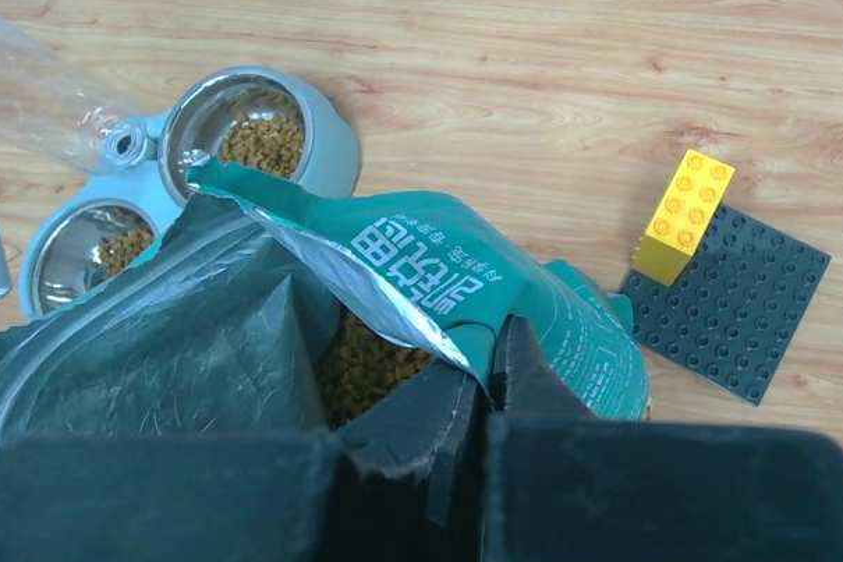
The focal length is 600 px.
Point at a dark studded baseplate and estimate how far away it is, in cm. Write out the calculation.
Pixel: (716, 321)
Edge pixels: (681, 364), (753, 220)
Size in pixels = √((753 - 681)² + (364 - 220)²) = 161 px
Physical size ≈ 12.6 cm
Depth = focal length · physical size / size in pixels = 600 · 12.6 / 161 = 47.0 cm
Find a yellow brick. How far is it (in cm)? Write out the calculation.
Pixel: (684, 212)
Edge pixels: (657, 205), (706, 230)
Size in pixels = √((706 - 657)² + (230 - 205)²) = 55 px
Physical size ≈ 3.3 cm
Depth = focal length · physical size / size in pixels = 600 · 3.3 / 55 = 36.0 cm
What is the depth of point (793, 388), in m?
0.44
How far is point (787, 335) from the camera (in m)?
0.44
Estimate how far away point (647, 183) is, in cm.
48.9
